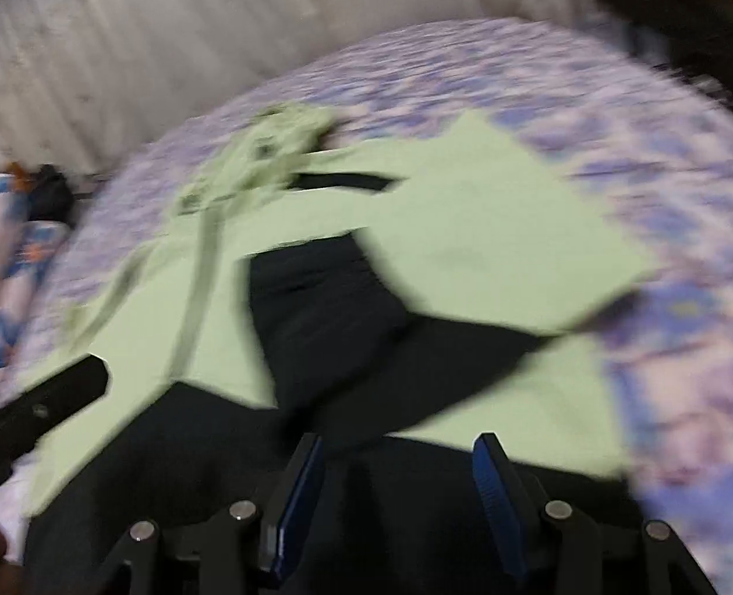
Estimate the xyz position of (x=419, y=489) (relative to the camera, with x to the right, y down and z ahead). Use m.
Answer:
(0.021, 0.080, 0.132)

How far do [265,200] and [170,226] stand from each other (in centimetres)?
14.9

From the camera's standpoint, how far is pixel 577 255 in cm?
17.7

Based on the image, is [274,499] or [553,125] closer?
[274,499]

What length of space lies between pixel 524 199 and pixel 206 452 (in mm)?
266

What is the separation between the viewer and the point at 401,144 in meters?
0.360

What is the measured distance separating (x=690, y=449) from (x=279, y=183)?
0.428m

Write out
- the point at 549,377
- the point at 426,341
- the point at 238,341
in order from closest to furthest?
the point at 549,377 < the point at 426,341 < the point at 238,341

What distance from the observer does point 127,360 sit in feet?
0.991

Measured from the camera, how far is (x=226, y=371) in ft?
0.758

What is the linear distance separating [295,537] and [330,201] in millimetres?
302

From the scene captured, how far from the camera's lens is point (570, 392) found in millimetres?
137

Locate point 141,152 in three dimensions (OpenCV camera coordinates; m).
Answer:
(-0.967, -0.654, 1.217)

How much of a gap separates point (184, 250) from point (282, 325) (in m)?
0.233

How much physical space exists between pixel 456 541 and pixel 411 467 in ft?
0.126

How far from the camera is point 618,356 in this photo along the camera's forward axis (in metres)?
0.151

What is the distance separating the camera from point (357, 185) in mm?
336

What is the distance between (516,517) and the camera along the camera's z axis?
0.065 metres

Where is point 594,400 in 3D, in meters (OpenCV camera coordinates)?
(0.100, 0.043, 0.129)

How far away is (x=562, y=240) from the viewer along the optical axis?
7.41 inches

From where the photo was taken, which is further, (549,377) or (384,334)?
(384,334)

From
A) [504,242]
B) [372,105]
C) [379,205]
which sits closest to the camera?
[504,242]

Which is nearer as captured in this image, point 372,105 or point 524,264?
point 524,264
